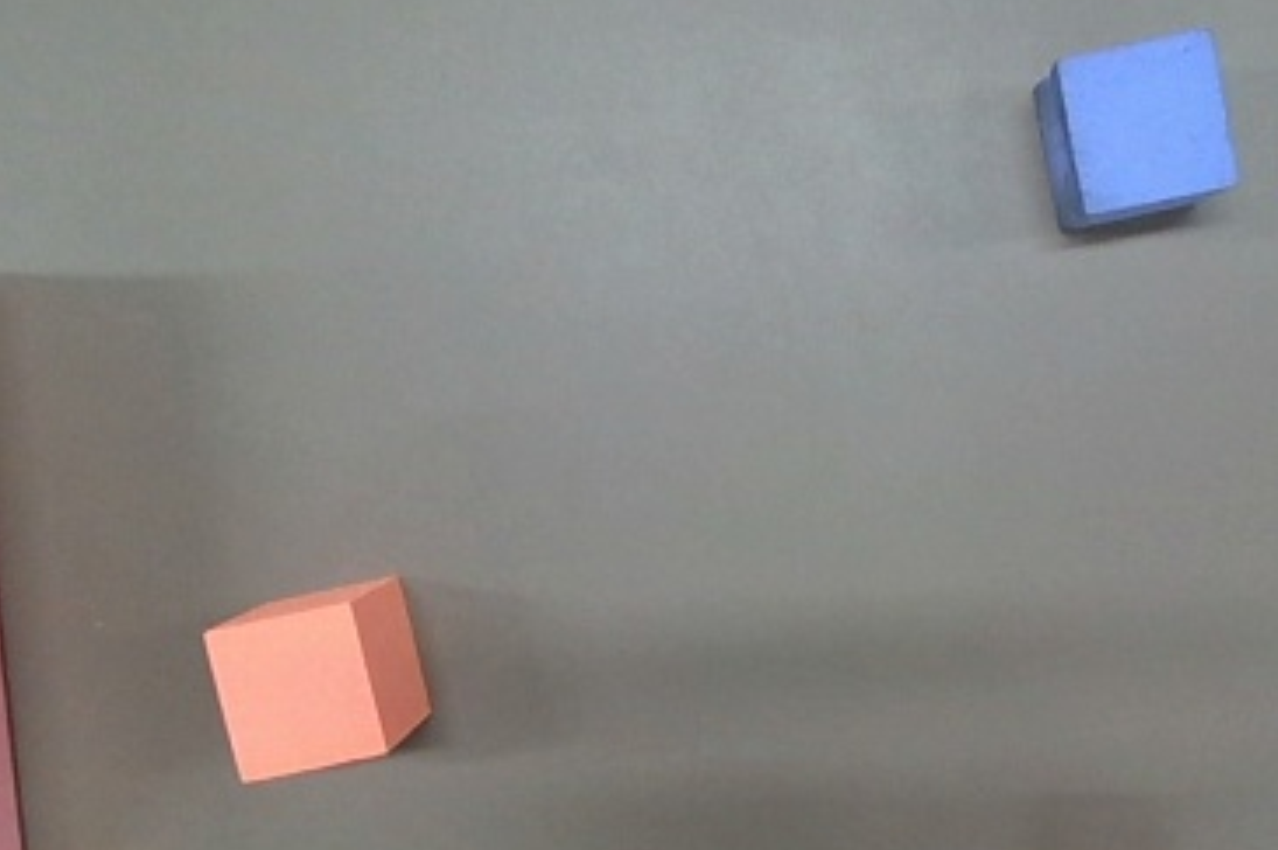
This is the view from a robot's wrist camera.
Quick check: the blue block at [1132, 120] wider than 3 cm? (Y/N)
Y.

